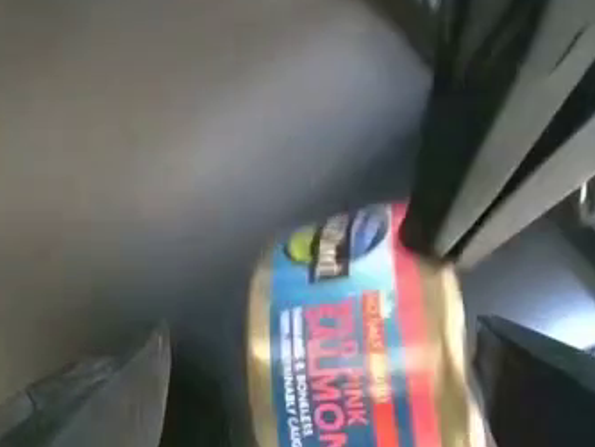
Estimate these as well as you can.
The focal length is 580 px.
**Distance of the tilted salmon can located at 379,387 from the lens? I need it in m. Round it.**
0.10 m

